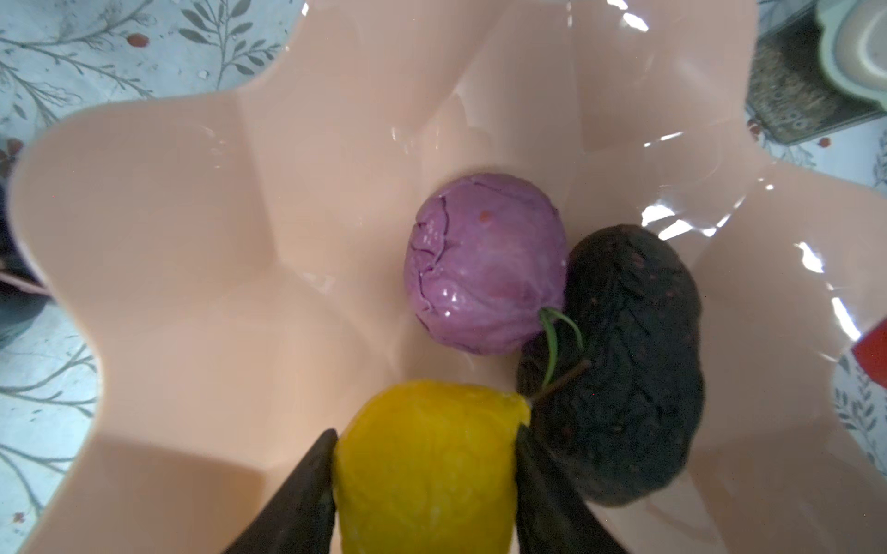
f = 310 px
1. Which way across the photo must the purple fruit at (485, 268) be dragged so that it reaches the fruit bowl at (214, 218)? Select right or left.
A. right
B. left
B.
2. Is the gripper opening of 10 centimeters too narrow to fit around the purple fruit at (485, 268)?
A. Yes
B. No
B.
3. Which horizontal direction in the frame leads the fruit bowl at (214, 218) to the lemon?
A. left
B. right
B.
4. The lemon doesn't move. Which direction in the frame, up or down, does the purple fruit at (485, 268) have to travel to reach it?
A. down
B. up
A.
